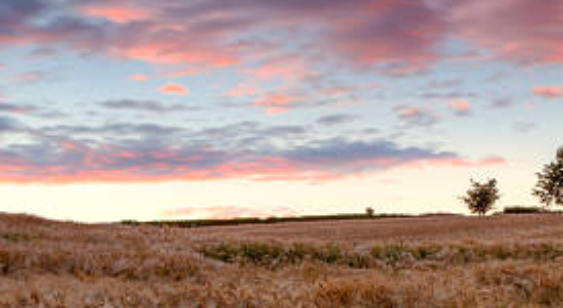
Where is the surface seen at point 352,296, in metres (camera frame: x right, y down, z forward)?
(0.88, 1.72, 8.48)

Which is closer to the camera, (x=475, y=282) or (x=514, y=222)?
(x=475, y=282)

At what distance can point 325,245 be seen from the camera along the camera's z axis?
21.6m

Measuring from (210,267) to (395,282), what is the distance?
692 centimetres

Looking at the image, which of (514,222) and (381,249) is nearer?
(381,249)

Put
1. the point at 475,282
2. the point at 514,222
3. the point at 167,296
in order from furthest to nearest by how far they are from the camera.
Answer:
the point at 514,222 → the point at 475,282 → the point at 167,296

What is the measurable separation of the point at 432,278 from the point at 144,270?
6.31 m

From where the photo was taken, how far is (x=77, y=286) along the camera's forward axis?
12.0 m

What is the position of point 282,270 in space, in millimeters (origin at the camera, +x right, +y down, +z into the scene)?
(89, 2794, 17151)

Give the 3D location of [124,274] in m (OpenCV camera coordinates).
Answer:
(-3.13, 2.43, 14.97)

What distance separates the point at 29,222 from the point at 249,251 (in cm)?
1120

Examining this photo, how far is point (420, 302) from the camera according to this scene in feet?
26.6

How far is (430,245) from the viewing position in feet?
70.3

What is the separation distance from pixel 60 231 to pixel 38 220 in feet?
18.7

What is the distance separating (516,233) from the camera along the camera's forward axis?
4859 cm

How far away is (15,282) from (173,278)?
300 cm

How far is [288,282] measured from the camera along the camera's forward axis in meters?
12.0

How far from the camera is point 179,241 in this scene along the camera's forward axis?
23970mm

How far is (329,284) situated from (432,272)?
7012 millimetres

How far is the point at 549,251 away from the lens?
19.8 metres

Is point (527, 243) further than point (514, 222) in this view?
No

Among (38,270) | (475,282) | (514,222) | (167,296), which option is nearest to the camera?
(167,296)

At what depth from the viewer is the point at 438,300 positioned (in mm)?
8098
